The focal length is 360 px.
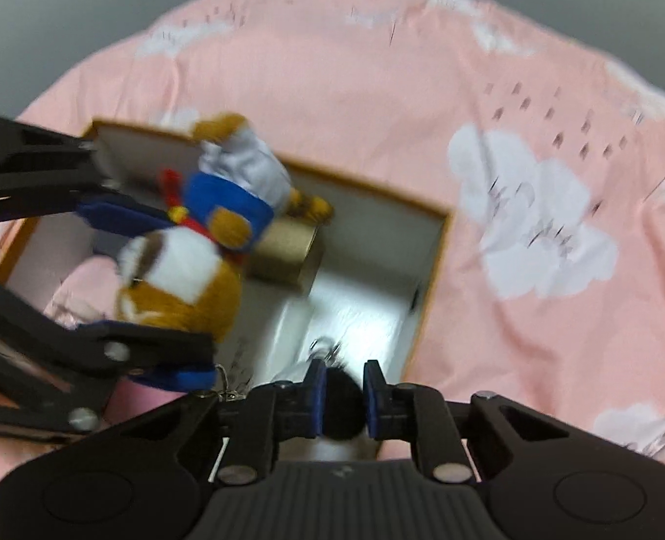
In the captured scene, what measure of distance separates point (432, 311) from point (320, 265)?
0.311 feet

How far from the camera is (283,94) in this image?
33.8 centimetres

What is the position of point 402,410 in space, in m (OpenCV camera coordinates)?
(0.019, 0.038, 0.092)

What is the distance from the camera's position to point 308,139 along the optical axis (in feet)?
1.00

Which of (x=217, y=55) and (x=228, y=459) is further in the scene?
(x=217, y=55)

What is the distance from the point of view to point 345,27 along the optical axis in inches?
16.00

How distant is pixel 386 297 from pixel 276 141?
0.525 ft

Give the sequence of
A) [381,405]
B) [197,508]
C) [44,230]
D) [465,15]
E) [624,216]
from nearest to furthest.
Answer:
1. [197,508]
2. [381,405]
3. [44,230]
4. [624,216]
5. [465,15]

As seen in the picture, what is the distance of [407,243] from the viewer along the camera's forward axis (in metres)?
0.24

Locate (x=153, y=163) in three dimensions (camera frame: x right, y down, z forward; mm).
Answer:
(-144, -86, 260)

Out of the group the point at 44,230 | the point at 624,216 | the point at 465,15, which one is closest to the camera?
the point at 44,230

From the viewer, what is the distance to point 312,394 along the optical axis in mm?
98

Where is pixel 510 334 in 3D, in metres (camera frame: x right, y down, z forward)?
(0.144, 0.052, 0.270)

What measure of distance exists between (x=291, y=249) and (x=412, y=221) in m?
0.08

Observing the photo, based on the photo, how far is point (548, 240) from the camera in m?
0.31

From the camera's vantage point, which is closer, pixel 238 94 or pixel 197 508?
pixel 197 508

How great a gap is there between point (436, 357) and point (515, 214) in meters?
0.17

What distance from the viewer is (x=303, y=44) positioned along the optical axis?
1.213ft

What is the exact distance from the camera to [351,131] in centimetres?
31.2

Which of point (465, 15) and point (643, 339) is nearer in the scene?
point (643, 339)

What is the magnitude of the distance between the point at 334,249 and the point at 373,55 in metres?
0.25

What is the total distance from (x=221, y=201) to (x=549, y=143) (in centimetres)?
35.1

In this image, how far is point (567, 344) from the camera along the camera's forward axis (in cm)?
25.7
